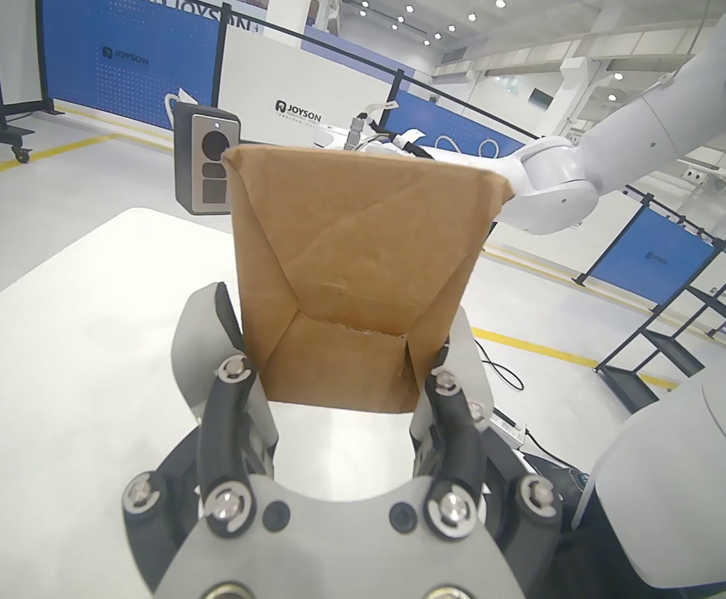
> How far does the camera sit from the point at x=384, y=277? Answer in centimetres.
8.9cm
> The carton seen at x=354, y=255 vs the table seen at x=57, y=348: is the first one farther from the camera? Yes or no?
no
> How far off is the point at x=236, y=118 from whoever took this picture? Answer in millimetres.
185mm
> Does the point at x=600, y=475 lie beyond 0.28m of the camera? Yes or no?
yes
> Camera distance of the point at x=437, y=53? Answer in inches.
196.4in
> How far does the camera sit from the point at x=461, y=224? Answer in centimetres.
8.3cm
